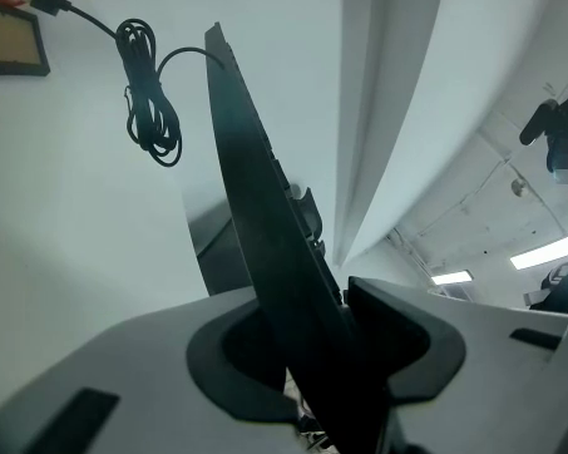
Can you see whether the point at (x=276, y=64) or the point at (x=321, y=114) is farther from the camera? Of the pair the point at (x=276, y=64) and the point at (x=321, y=114), the one farther out is the point at (x=321, y=114).
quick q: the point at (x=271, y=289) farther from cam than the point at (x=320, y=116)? no
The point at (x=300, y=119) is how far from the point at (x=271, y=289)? Measured in 3D, the distance from the point at (x=271, y=289) to the point at (x=300, y=119) is 23.9 inches.
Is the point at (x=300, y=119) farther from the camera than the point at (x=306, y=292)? yes
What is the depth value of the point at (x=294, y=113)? The range from the camera to the point at (x=294, y=113) is 20.7 inches.
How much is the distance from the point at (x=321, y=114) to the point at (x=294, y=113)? Taking depth into account, the point at (x=321, y=114) and the point at (x=294, y=113) are 4.7 inches apart.
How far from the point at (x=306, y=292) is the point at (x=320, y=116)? From the point at (x=320, y=116) to the point at (x=306, y=292) it is 25.9 inches.
